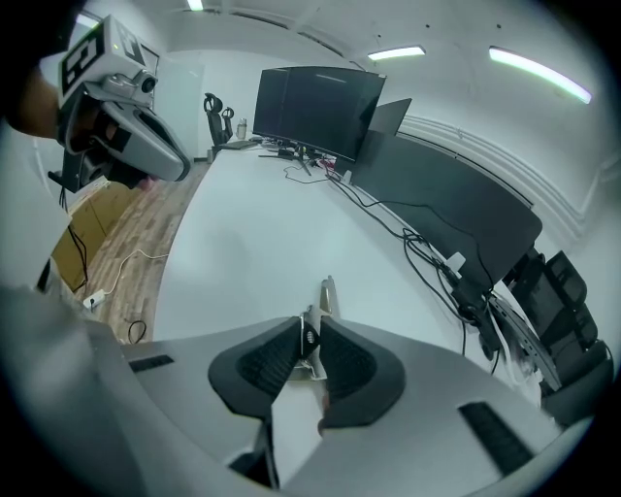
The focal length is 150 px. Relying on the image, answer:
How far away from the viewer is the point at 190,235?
19.6cm

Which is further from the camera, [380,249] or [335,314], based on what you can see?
[380,249]

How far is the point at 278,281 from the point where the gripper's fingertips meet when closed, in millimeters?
84

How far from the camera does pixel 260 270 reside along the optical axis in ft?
0.615

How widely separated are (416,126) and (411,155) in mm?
3648

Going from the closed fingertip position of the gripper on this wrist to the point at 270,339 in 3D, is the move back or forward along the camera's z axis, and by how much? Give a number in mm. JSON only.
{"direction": "back", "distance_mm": 38}

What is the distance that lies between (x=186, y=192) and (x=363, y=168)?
225.3 centimetres

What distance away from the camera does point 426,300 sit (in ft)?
0.697

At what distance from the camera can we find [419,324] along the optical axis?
173mm

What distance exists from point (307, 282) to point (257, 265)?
7.1 cm

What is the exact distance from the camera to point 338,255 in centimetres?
24.6

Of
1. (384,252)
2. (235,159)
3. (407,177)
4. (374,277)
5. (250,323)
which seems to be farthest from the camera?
(235,159)

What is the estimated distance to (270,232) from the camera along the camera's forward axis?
250 millimetres

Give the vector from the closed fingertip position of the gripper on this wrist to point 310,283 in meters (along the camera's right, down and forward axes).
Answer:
(0.005, -0.002, 0.084)

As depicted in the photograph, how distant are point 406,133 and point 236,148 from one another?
415.8 centimetres

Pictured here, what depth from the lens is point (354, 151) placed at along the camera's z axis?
501mm

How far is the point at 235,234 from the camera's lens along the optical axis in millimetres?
224

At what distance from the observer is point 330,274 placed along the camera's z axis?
0.211 meters

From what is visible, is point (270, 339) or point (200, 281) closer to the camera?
point (270, 339)

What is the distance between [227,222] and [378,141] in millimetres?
579

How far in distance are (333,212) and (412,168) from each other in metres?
0.300

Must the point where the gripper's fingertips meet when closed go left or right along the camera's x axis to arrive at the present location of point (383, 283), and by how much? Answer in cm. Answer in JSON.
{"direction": "right", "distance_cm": 12.5}

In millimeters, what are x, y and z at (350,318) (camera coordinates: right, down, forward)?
(48, 90, 165)

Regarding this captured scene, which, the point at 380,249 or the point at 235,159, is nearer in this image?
the point at 380,249

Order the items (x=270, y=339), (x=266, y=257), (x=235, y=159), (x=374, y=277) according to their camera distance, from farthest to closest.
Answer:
(x=235, y=159)
(x=374, y=277)
(x=266, y=257)
(x=270, y=339)

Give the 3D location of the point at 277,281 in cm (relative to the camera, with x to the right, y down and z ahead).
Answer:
(-4.4, 4.7, 18.1)

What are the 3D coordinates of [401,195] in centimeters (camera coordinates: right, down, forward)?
(29.5, -16.4, 42.4)
